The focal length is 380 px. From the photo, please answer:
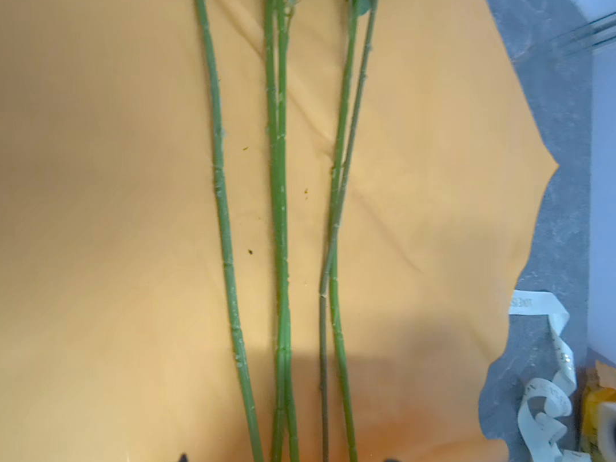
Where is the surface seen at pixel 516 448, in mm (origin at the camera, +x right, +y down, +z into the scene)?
(229, 226, 431)

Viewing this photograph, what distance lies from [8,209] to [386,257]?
243mm

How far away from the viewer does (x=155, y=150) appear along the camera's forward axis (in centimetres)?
19.5

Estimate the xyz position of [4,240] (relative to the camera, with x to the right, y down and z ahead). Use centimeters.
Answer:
(-12.6, 0.4, 15.0)

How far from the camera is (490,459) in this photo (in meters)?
0.27

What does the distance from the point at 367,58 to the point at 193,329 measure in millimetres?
224

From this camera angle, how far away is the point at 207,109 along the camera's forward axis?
216 millimetres

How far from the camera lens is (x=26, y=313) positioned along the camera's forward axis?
152mm

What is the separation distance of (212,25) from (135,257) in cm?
12.8

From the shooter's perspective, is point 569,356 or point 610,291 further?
point 610,291

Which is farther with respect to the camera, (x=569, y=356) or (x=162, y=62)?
(x=569, y=356)

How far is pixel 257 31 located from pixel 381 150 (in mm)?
122

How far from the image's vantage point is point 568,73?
58.4 cm

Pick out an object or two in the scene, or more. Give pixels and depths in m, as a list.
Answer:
- cream lettered ribbon (544,403): 0.447 m

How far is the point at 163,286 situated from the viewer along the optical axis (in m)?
0.19

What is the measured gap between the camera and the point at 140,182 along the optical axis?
0.618ft

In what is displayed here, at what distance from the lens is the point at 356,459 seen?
0.27m

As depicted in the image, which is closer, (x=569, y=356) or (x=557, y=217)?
(x=569, y=356)
